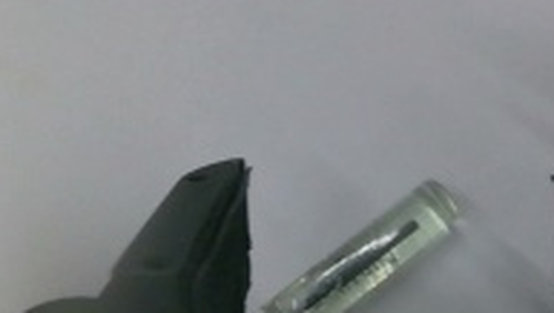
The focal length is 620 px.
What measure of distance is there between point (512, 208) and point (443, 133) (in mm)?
24

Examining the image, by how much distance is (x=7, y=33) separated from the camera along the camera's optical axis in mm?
190

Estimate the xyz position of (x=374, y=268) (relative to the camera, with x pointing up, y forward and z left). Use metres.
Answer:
(-0.022, 0.119, -0.019)

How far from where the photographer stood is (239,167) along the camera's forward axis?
0.10 m

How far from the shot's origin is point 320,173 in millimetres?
139

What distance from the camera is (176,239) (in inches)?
3.01

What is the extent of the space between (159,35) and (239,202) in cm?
9.7

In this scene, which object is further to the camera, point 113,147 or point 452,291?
point 113,147

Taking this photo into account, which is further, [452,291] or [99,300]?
[452,291]

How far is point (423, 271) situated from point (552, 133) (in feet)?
0.14

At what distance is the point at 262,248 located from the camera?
0.431 feet

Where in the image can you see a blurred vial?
(360,271)

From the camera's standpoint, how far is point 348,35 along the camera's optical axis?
0.16 meters

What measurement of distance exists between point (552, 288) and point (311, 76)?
0.08 meters

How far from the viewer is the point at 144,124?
0.519ft

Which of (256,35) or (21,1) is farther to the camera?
(21,1)

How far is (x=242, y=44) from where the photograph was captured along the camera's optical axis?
6.60 inches

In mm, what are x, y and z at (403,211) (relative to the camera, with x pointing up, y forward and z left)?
(-11, 121, -25)
